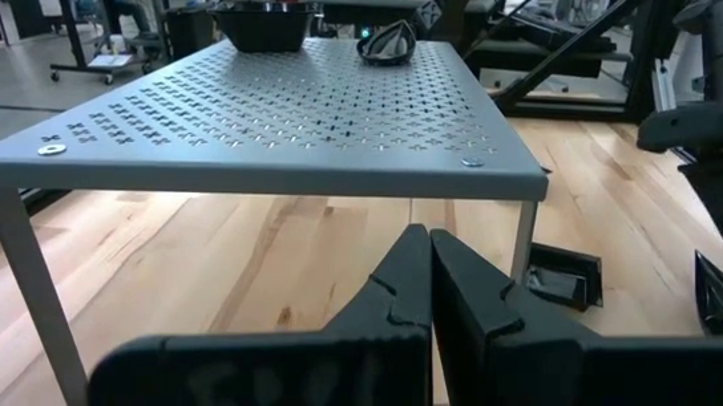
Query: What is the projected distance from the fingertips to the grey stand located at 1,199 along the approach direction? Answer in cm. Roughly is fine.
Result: About 6 centimeters
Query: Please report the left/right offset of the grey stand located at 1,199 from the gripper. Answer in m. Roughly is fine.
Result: Left by 0.17 meters
